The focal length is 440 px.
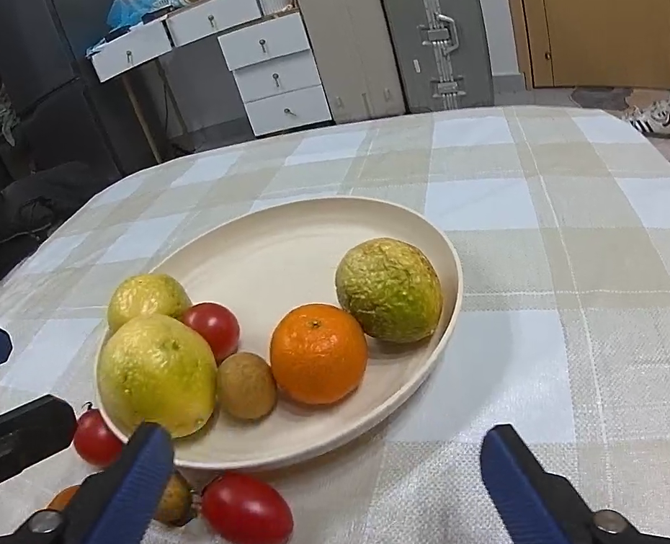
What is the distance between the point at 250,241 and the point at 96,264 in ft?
0.61

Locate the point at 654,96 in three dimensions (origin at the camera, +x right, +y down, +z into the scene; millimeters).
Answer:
(1586, -927, 1655)

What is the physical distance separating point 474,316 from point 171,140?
7.581ft

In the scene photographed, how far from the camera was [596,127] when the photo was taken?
0.36 m

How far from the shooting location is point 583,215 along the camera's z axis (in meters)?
0.26

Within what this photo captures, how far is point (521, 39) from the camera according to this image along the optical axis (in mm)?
1775

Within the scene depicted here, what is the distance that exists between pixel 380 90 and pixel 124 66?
3.571 ft

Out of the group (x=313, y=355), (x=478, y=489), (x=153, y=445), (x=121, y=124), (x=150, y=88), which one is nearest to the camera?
(x=153, y=445)

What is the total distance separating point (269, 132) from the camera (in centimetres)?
178.6

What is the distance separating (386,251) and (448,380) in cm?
6.1

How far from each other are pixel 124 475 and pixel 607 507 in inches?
5.93

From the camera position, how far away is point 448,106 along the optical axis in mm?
1569

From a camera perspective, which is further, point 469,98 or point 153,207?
point 469,98

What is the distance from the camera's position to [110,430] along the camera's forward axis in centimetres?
17.5

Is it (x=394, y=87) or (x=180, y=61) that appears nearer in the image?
(x=394, y=87)

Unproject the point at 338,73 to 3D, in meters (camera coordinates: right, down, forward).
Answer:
(0.018, -0.769, 1.589)

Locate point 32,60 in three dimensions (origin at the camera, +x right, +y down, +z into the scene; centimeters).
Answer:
(-145.1, -108.1, 160.4)

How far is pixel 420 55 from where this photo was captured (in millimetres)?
1476

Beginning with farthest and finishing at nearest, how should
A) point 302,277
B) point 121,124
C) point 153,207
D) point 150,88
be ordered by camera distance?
point 150,88 → point 121,124 → point 153,207 → point 302,277

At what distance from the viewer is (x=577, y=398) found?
0.16 m

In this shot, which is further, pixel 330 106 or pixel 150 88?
pixel 150 88

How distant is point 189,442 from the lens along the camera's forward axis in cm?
18.0

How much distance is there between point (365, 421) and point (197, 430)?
0.258 feet
